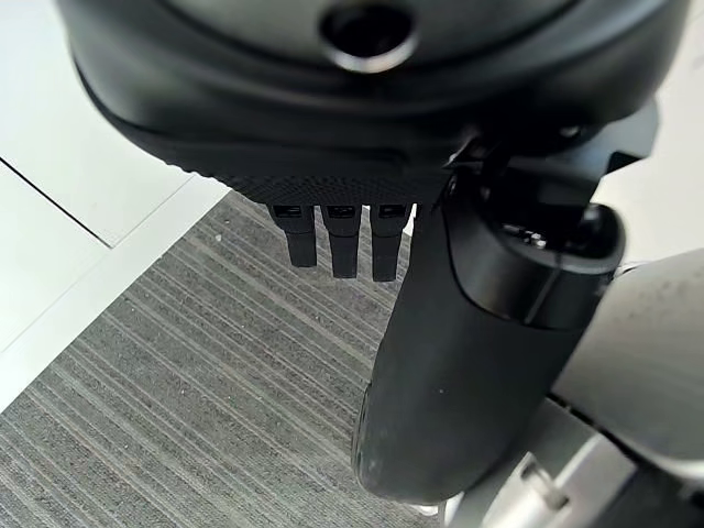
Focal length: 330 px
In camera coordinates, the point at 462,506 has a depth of 8.9 cm.
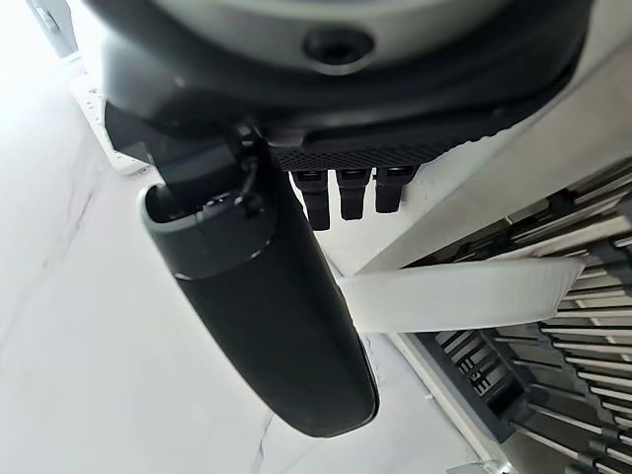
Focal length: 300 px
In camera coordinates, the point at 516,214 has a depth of 12.0 cm.
